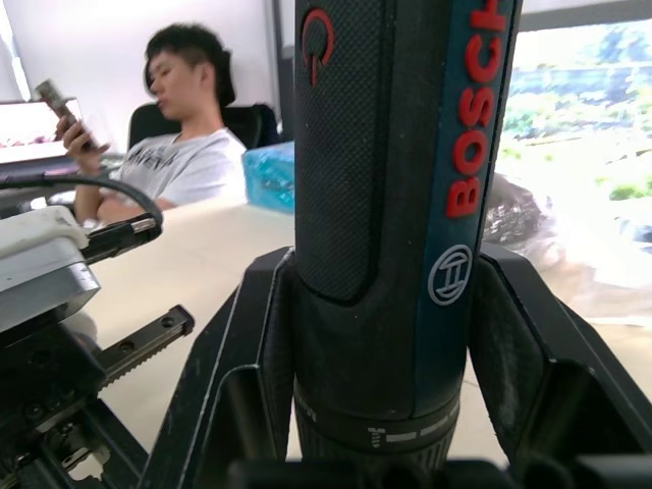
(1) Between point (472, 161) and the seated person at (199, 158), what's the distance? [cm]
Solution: 96.6
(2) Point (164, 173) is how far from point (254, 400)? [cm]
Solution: 99.6
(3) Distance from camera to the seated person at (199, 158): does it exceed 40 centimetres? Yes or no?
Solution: Yes.
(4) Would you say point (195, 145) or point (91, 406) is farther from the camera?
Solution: point (195, 145)
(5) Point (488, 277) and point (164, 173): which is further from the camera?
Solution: point (164, 173)
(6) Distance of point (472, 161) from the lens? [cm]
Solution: 6.2
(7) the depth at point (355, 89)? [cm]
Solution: 5.8
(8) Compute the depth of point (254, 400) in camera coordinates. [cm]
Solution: 6.1
